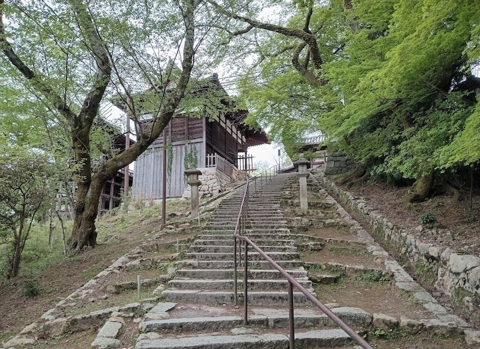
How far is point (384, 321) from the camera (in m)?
3.621
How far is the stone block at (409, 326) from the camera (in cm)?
351.8
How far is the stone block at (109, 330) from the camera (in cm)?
347.9
